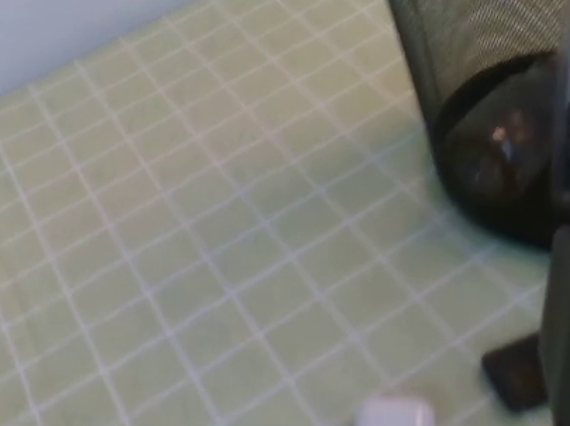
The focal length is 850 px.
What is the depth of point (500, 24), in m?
0.411
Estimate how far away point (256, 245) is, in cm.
58.6
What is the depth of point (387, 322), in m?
0.520
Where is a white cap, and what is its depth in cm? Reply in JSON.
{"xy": [404, 415], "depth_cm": 45.5}
